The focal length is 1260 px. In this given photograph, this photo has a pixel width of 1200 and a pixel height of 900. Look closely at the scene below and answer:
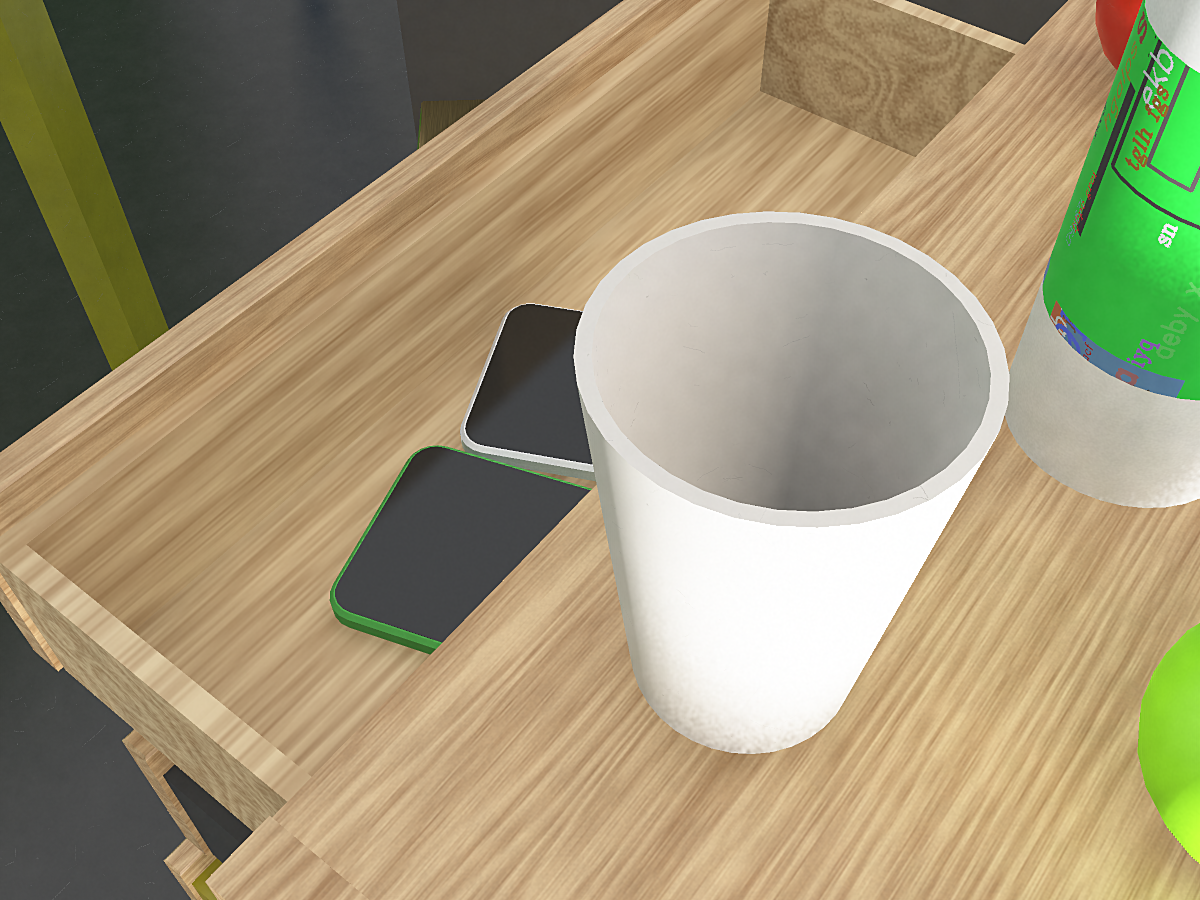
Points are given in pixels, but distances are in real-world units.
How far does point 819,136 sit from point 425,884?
1.346 ft

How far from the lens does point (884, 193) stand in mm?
388

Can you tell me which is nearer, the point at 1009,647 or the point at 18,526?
the point at 1009,647

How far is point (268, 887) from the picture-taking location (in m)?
0.252

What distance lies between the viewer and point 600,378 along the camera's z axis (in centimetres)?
22.1

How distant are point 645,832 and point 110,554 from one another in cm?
20.2

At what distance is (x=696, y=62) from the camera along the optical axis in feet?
1.725

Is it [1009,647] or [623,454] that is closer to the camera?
[623,454]

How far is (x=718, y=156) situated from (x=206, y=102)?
2.465 meters

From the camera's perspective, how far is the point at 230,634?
404mm

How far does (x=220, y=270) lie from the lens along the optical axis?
7.922ft

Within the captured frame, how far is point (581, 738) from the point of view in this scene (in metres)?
0.273

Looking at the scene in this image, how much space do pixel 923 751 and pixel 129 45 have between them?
3038 mm

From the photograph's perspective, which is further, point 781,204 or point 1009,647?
point 781,204

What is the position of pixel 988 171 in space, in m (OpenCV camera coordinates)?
(0.122, -0.087, 0.395)

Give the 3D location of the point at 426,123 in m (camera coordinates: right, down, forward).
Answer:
(-0.176, -0.331, 1.274)

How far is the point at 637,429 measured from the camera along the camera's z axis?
9.81 inches
